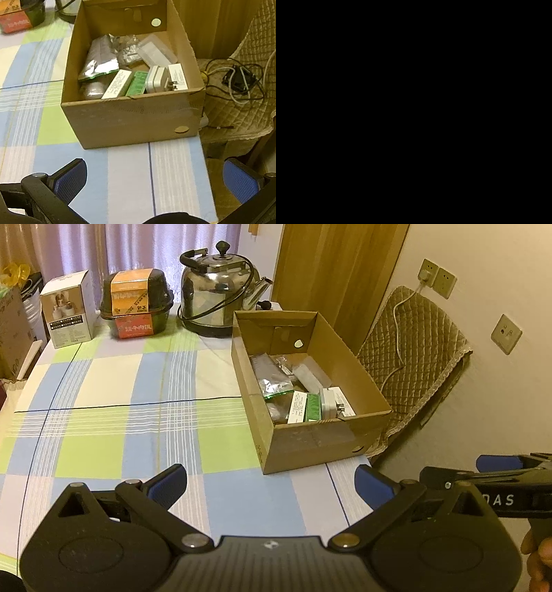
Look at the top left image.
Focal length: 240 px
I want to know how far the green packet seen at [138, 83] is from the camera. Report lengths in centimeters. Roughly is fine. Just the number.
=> 45
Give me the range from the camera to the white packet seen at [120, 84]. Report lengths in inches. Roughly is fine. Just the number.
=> 17
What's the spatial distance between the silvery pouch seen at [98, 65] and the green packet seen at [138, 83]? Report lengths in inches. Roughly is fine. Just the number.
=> 3
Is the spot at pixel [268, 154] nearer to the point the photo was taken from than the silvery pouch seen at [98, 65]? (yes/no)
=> No
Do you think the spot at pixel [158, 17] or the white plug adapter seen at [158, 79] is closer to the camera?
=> white plug adapter seen at [158, 79]
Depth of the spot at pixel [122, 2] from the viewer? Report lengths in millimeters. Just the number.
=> 553
